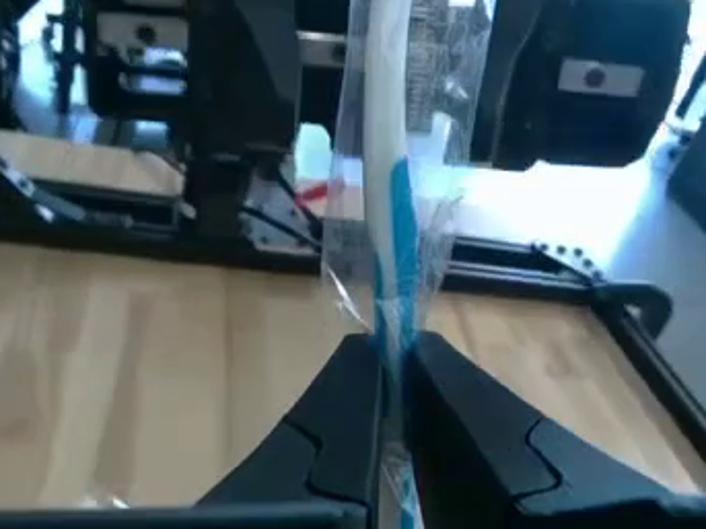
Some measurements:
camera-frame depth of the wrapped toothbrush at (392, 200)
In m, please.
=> I'd say 0.102 m.
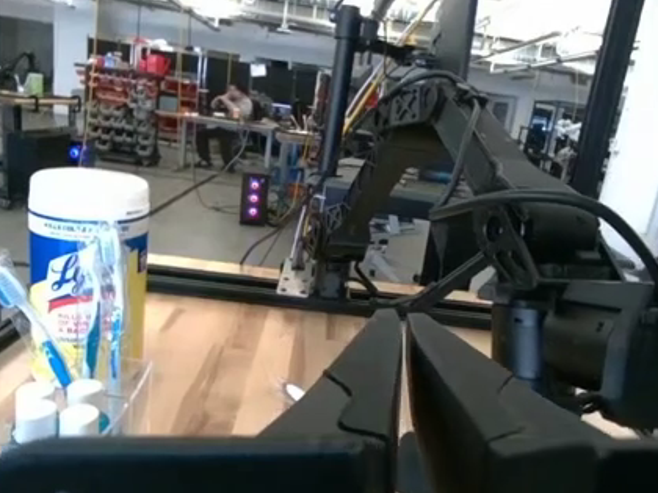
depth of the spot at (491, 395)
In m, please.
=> I'd say 0.067 m.
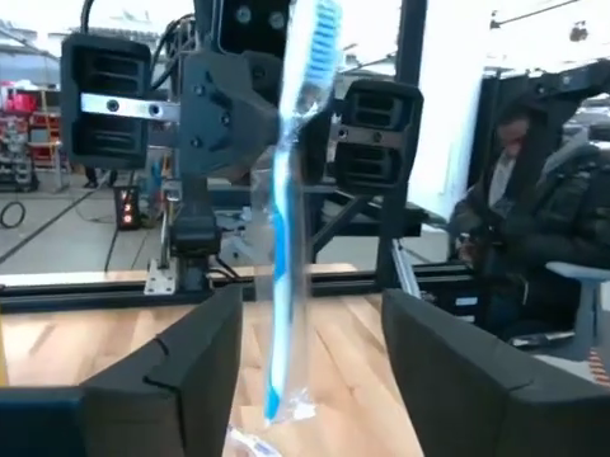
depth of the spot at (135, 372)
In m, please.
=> I'd say 0.060 m.
